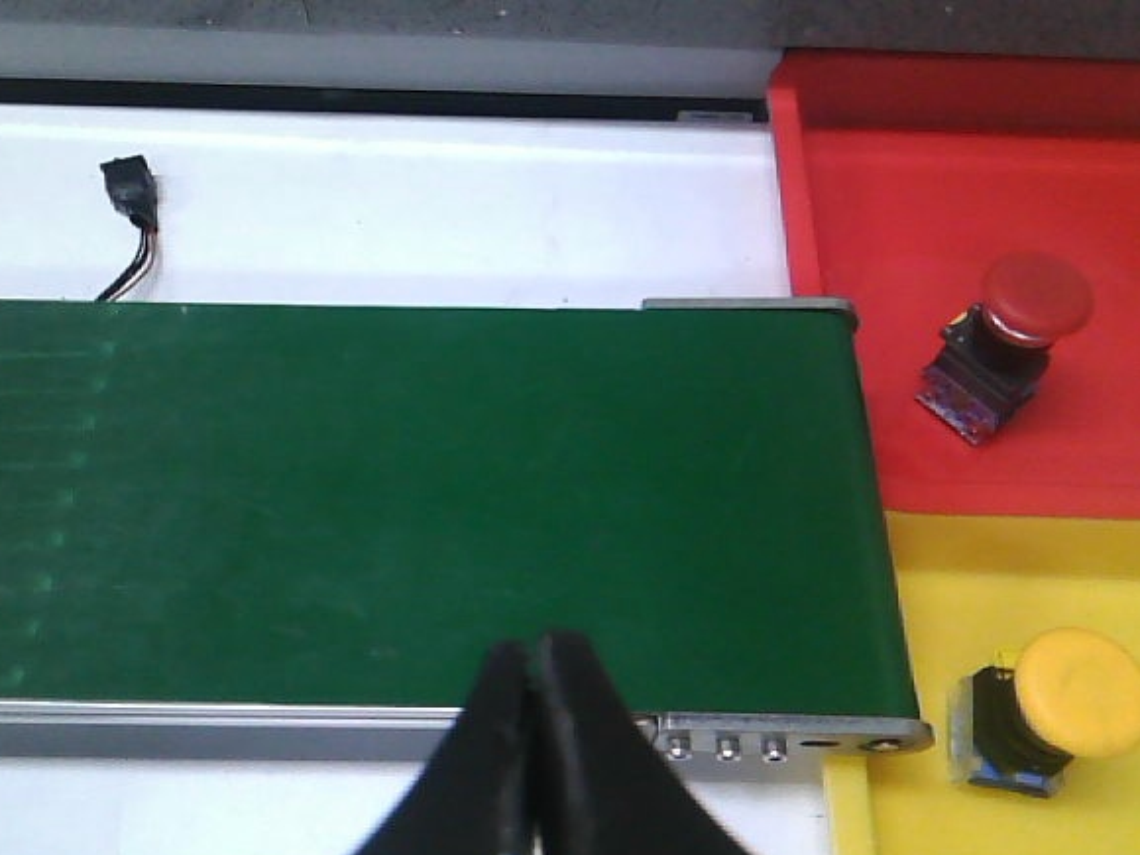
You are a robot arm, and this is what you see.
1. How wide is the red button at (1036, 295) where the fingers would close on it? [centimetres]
I'd say 3.8 cm.
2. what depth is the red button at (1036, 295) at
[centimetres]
34.8 cm from the camera.
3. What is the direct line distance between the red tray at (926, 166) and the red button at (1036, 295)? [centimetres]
Around 16.2 cm.
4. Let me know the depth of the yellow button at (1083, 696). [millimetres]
276 mm or so.
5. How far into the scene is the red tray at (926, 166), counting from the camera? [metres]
0.484 m, roughly.
